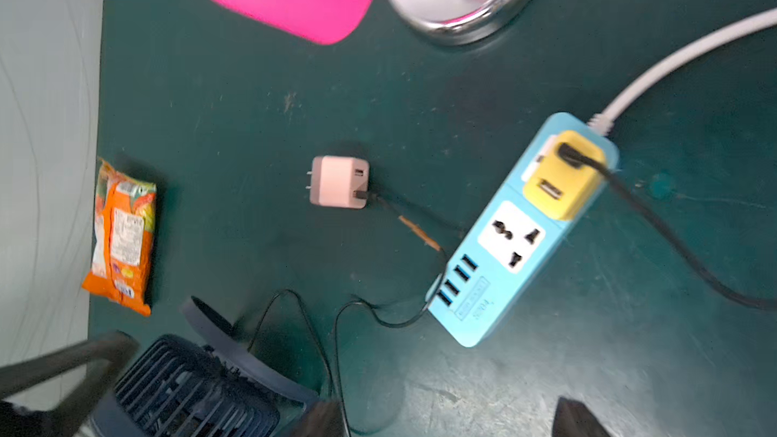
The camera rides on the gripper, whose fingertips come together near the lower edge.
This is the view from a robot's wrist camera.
what in-plane offset gets the end effector aligned with the yellow plug block in the wrist cam view
[A] left by 2.5 inches, up by 0.6 inches [B] right by 2.5 inches, up by 0.6 inches
Answer: [B]
Can you confirm the light-blue power strip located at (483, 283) lies to the right of the end effector?
[A] Yes [B] No
Answer: [A]
Distance from the jaw tips to the light-blue power strip along the approach axis?
[A] 5.7 inches [B] 10.2 inches
Answer: [A]
